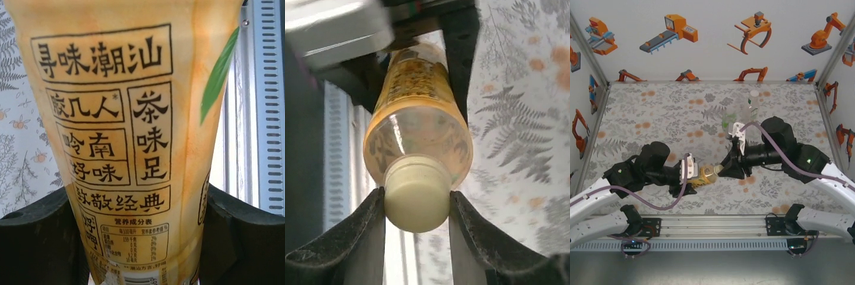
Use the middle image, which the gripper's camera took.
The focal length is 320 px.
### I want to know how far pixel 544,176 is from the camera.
It's about 43.2cm away.

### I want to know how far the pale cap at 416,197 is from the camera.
It's about 13.1cm away.

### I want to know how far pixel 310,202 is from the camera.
It's about 47.8cm away.

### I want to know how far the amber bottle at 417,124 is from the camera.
It's about 15.9cm away.

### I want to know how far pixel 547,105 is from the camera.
It's about 46.7cm away.

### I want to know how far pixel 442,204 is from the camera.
It's about 13.2cm away.

